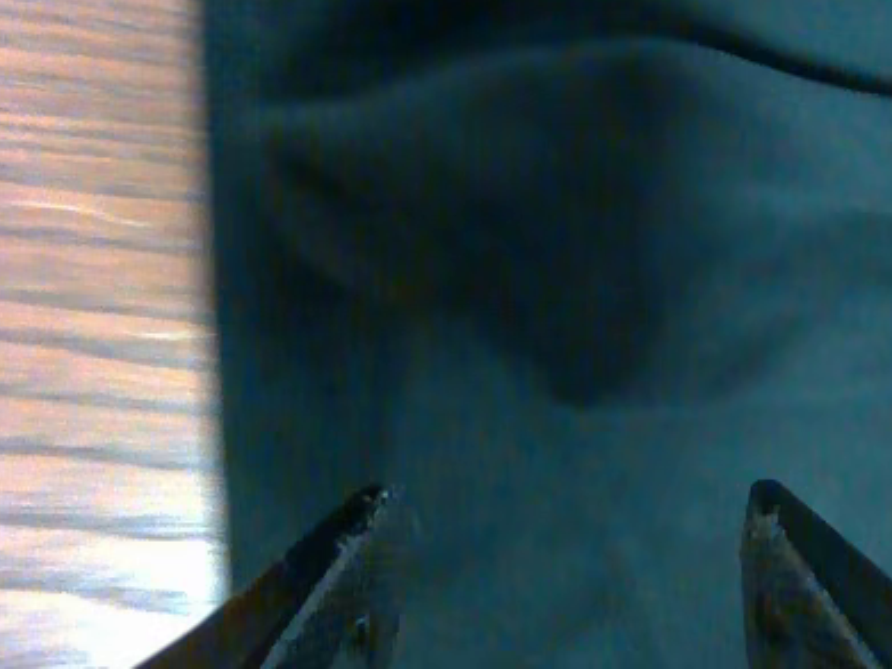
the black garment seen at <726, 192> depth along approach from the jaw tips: 0.083 m
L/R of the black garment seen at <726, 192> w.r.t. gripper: right
